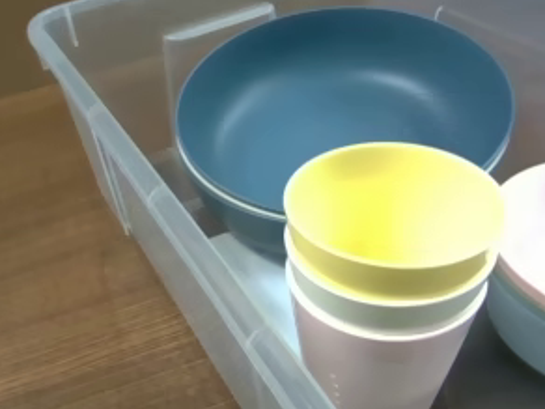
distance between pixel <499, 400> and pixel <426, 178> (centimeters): 12.9
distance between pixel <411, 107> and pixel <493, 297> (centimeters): 17.5
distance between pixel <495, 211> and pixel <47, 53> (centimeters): 25.6
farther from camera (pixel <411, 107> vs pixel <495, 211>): pixel <411, 107>
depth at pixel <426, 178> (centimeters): 25.2
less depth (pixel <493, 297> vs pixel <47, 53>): pixel <493, 297>
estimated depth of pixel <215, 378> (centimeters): 32.1
